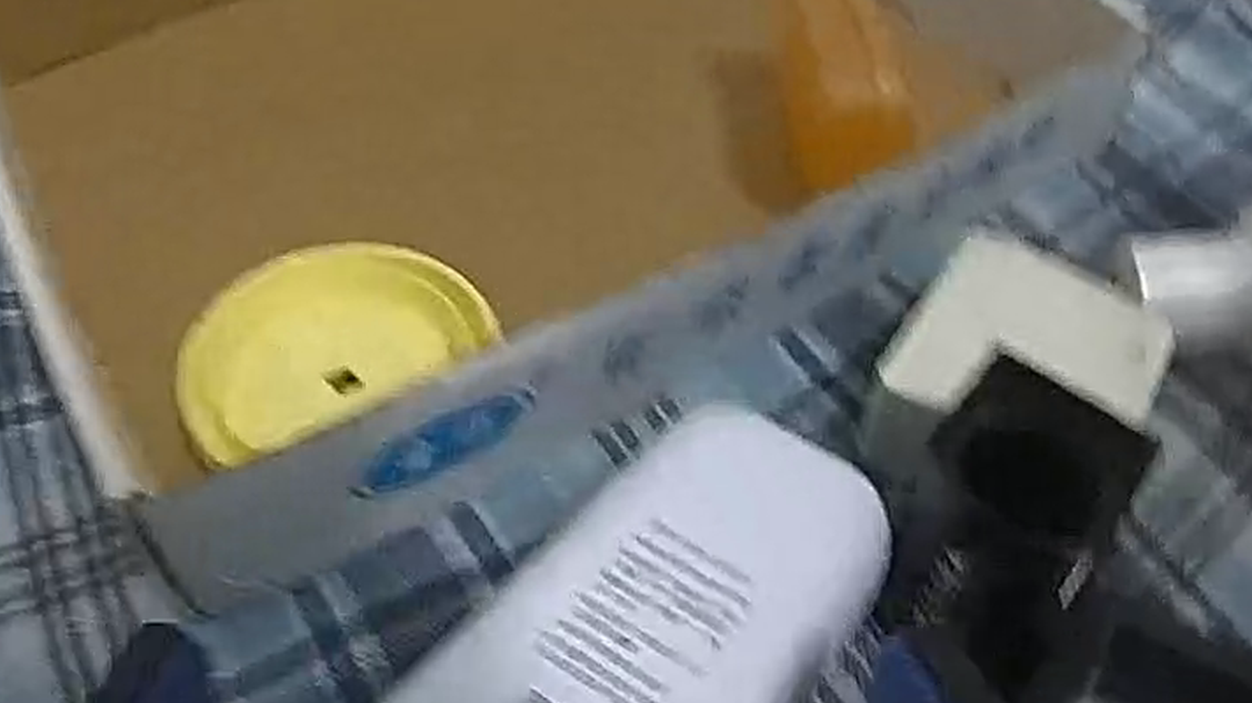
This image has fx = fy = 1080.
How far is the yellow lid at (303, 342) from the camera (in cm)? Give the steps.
Physical size ≈ 5.8 cm
Edges: (175, 402), (457, 271)
Size in the image = √((457 - 175)² + (402 - 271)²) = 311 px
Depth = focal length · physical size / size in the image = 1080 · 5.8 / 311 = 20.1 cm
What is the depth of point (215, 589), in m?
0.160
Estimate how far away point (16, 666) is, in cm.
15.9
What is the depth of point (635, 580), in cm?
13.3
